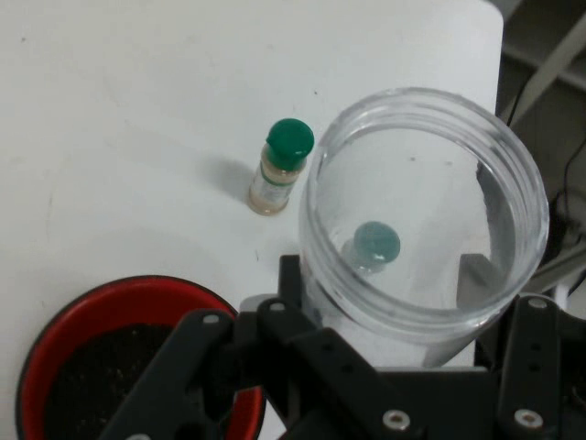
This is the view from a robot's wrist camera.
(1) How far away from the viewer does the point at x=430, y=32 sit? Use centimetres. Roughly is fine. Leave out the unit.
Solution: 68
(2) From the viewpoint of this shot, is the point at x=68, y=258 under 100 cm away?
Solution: yes
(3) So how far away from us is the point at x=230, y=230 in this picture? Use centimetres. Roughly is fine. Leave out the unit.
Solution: 49
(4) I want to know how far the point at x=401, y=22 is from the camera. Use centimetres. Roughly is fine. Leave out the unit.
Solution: 67
